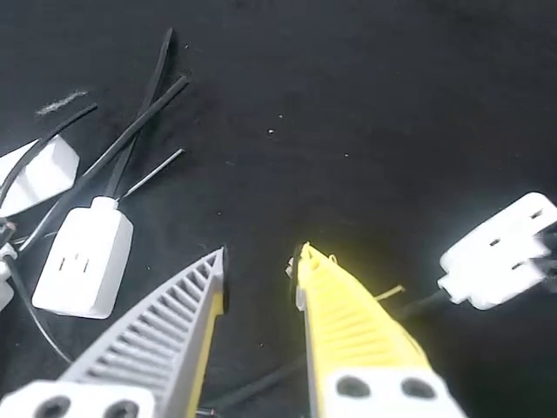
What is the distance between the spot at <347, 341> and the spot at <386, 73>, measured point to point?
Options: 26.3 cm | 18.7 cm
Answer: 18.7 cm
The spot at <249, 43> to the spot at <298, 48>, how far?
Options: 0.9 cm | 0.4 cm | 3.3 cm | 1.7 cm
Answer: 3.3 cm
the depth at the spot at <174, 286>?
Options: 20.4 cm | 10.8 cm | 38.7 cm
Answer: 10.8 cm
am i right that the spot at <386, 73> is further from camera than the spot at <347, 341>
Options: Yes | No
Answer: Yes
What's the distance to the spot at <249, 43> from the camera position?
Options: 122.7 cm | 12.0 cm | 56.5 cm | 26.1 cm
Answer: 26.1 cm
